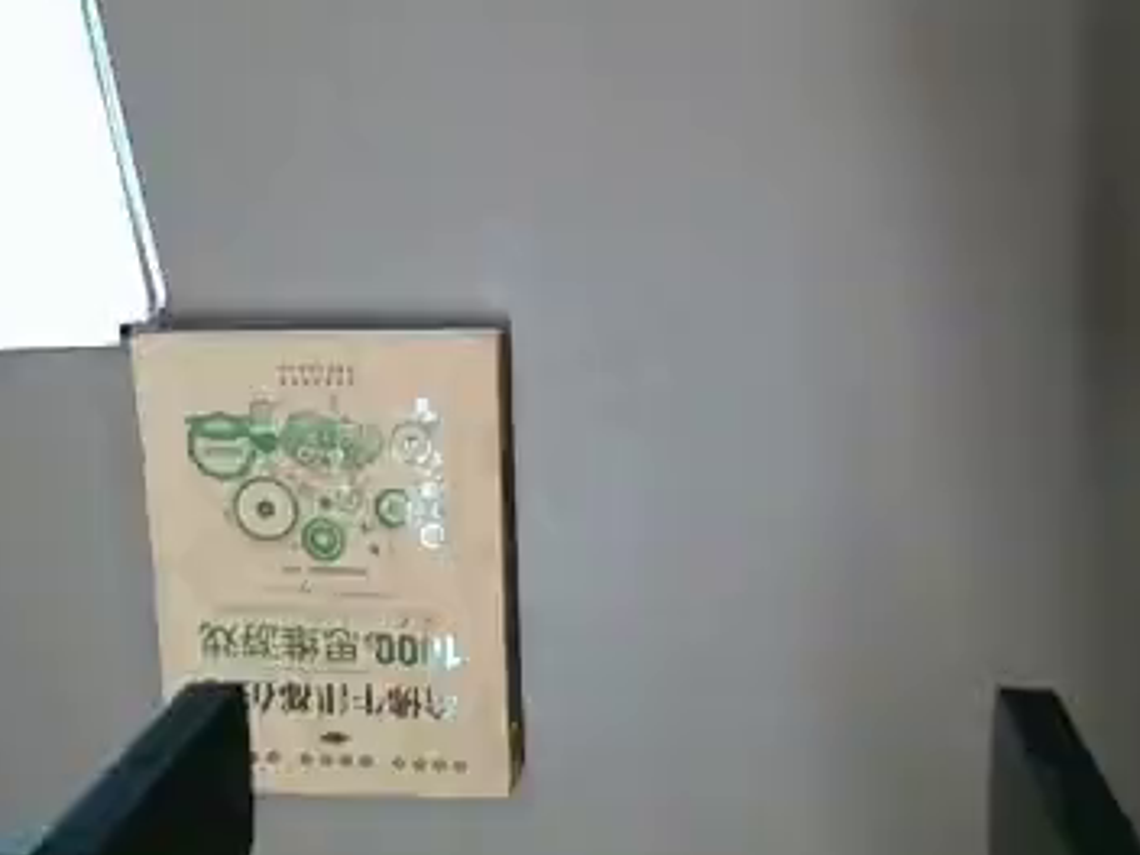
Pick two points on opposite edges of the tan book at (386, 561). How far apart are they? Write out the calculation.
Real size ≈ 17.4 cm
Opposite edges: (157, 569), (510, 557)
Apparent size = sqrt((510 - 157)^2 + (569 - 557)^2) = 353 px
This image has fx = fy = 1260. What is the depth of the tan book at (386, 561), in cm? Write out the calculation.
Distance from the camera = focal length * real size / apparent size = 1260 * 17.4 / 353 = 62.1 cm
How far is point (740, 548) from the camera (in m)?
0.603
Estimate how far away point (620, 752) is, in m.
0.623
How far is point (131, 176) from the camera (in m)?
0.585
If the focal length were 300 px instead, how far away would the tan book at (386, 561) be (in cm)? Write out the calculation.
Distance from the camera = focal length * real size / apparent size = 300 * 17.4 / 353 = 14.8 cm
